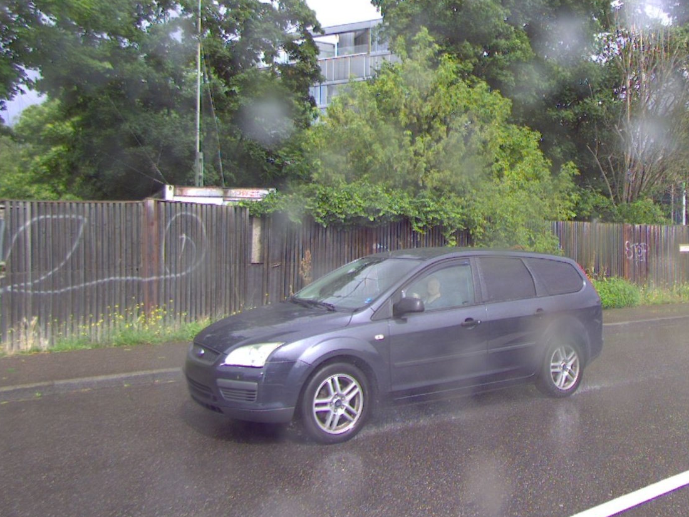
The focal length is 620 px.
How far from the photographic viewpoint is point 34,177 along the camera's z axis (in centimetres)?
4629

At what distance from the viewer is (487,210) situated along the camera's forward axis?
514 inches

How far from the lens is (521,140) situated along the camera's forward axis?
1575cm

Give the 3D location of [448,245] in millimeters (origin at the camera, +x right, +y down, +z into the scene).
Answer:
(2141, -261, 12387)

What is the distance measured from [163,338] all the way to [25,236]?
7.51ft

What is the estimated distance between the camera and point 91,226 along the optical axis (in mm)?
9396

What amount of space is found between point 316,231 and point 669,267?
37.2 ft

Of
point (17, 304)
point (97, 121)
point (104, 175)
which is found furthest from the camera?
point (104, 175)

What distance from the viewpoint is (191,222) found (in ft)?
33.3

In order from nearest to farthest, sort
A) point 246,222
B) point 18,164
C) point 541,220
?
point 246,222, point 541,220, point 18,164

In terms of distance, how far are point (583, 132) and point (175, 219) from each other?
15.9 m

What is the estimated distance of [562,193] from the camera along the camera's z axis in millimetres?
18417

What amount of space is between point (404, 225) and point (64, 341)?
6214 mm

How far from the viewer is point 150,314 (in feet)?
32.0

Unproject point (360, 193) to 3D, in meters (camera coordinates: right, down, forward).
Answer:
(0.32, -1.16, 11.46)

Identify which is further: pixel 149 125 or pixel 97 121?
pixel 97 121

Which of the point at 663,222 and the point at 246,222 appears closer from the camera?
the point at 246,222

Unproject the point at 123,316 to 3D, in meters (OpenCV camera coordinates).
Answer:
(-3.24, 0.82, 9.58)

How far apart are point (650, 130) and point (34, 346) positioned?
1921 cm

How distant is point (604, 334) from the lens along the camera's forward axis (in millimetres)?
6585

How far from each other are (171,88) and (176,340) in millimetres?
21306

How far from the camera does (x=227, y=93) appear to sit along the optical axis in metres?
27.4

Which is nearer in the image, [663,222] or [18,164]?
[663,222]
